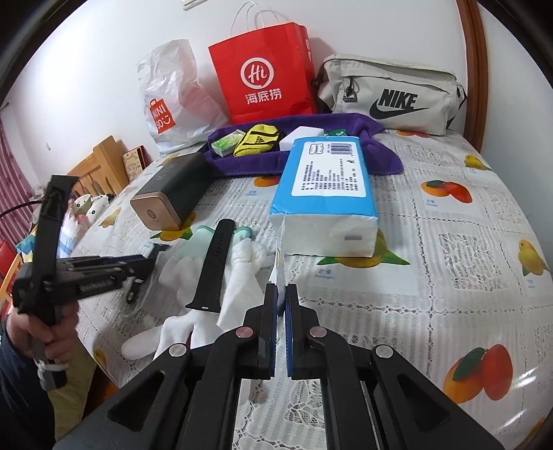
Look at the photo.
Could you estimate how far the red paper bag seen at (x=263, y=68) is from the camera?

38.6 cm

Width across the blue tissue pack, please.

8.5 cm

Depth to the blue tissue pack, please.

16.3 cm

